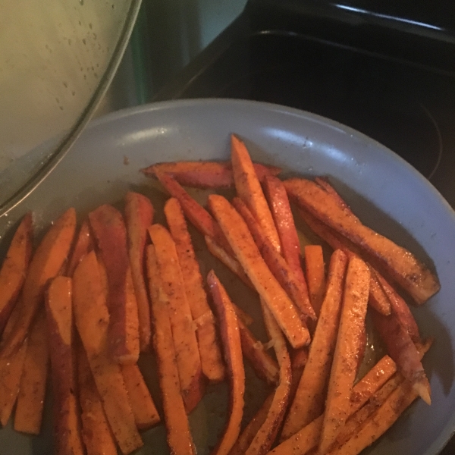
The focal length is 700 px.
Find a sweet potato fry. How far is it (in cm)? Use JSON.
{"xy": [100, 354], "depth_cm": 34.5}
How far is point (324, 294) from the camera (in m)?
0.37
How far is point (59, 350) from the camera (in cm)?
34.5
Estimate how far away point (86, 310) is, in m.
0.36
